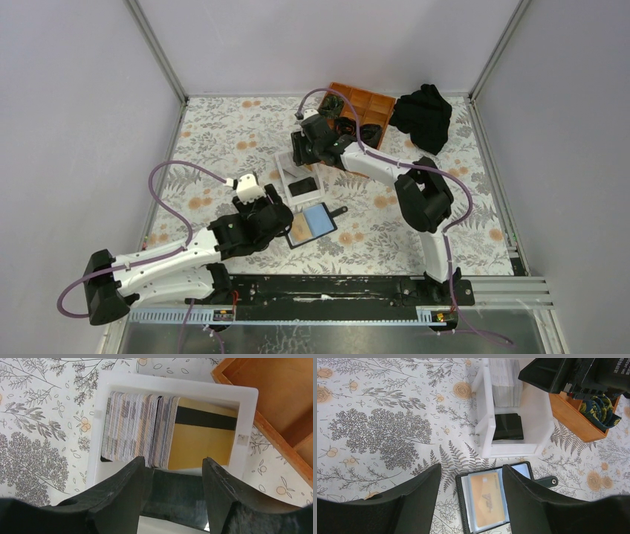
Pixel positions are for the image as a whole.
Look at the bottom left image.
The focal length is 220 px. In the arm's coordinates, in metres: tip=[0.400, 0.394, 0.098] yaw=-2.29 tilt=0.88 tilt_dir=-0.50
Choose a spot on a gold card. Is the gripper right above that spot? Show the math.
Gold card: at (204, 440)
Where the gripper would land: (176, 460)
Offset right in the image ~ 0.019 m
Offset up in the image ~ 0.014 m
Image right, in the arm's axes = (cos(yaw), sin(yaw)) = (cos(-2.29), sin(-2.29)) = (-0.659, -0.752)
Image up, in the arm's axes = (-sin(yaw), cos(yaw)) = (0.752, -0.659)
Move = offset right * image right + offset up * image up = 0.019 * (-0.659, -0.752) + 0.014 * (0.752, -0.659) = (-0.002, -0.024) m
Target = tip + move = (0.400, 0.394) + (-0.002, -0.024) = (0.398, 0.370) m
Distance to move = sqrt((-0.002)**2 + (-0.024)**2) = 0.024 m
Lined up (within 0.02 m)? 0.024 >= 0.02, so no
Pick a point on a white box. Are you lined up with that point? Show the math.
White box: at (247, 398)
Where the gripper would land: (176, 460)
Offset right in the image ~ 0.049 m
Offset up in the image ~ 0.041 m
Image right, in the arm's axes = (cos(yaw), sin(yaw)) = (cos(-2.29), sin(-2.29)) = (-0.659, -0.752)
Image up, in the arm's axes = (-sin(yaw), cos(yaw)) = (0.752, -0.659)
Move = offset right * image right + offset up * image up = 0.049 * (-0.659, -0.752) + 0.041 * (0.752, -0.659) = (-0.001, -0.064) m
Target = tip + move = (0.400, 0.394) + (-0.001, -0.064) = (0.399, 0.330) m
Distance to move = sqrt((-0.001)**2 + (-0.064)**2) = 0.064 m
Lined up (within 0.02 m)? 0.064 >= 0.02, so no
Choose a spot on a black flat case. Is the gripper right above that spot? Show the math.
Black flat case: at (181, 495)
Where the gripper would land: (176, 460)
Offset right in the image ~ -0.015 m (measured parallel to the ground, though from here the point appears right of the landing spot)
Offset up in the image ~ -0.049 m
Image right, in the arm's axes = (cos(yaw), sin(yaw)) = (cos(-2.29), sin(-2.29)) = (-0.659, -0.752)
Image up, in the arm's axes = (-sin(yaw), cos(yaw)) = (0.752, -0.659)
Move = offset right * image right + offset up * image up = -0.015 * (-0.659, -0.752) + (-0.049) * (0.752, -0.659) = (-0.027, 0.044) m
Target = tip + move = (0.400, 0.394) + (-0.027, 0.044) = (0.373, 0.438) m
Distance to move = sqrt((-0.027)**2 + 0.044**2) = 0.052 m
Lined up (within 0.02 m)? 0.052 >= 0.02, so no
